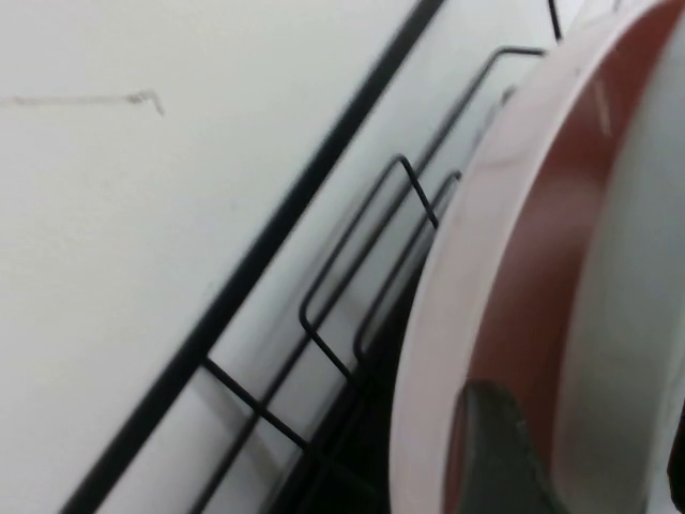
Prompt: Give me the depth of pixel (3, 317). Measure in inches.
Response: 8.0 in

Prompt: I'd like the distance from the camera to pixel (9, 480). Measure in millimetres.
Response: 218 mm

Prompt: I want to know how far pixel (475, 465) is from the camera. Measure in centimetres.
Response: 8.2 cm

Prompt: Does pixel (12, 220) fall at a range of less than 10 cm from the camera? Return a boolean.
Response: False

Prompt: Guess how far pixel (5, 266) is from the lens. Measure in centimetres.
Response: 20.0 cm

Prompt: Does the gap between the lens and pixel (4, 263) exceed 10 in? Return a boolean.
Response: False

